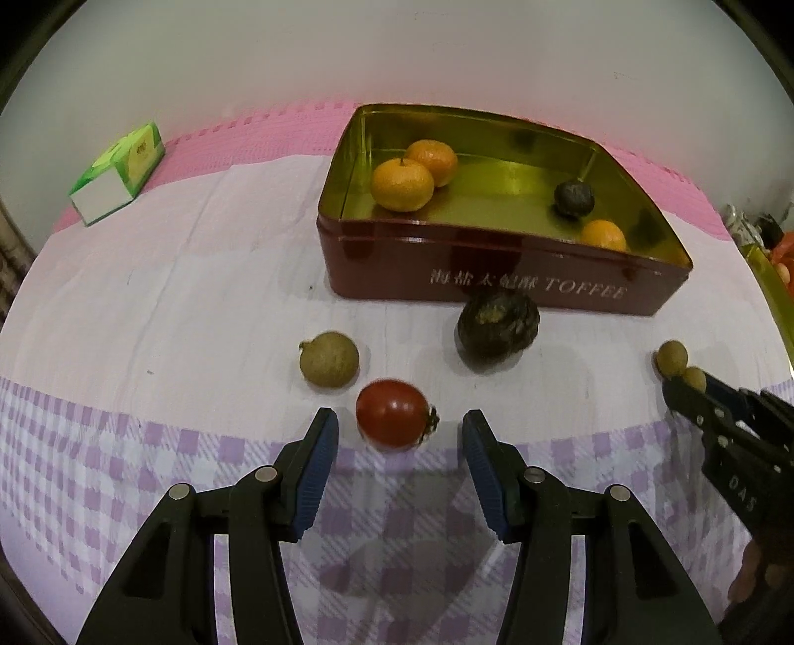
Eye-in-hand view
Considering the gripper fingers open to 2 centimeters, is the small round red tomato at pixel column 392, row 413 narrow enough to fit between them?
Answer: No
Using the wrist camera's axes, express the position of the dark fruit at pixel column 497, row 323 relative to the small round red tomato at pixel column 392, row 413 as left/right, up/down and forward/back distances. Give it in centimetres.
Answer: 4.5 right / 3.3 up / 2.0 forward
